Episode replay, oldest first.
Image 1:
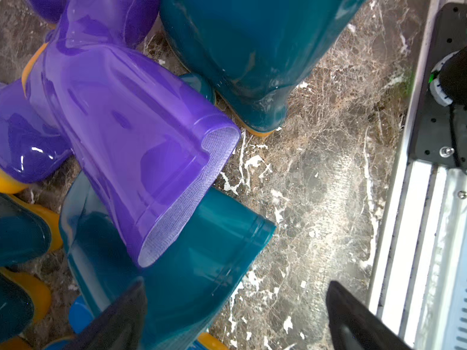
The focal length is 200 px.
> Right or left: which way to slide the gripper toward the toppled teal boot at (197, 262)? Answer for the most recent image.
left
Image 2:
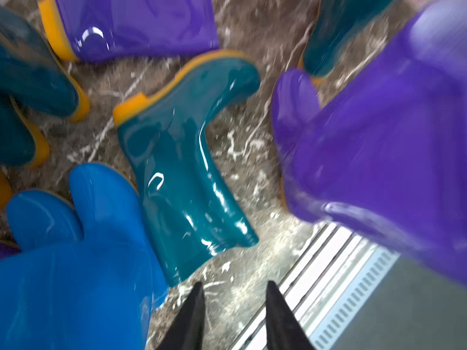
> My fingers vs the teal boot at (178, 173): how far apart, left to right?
left by 8.7 cm
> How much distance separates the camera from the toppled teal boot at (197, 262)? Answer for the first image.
18.8 cm
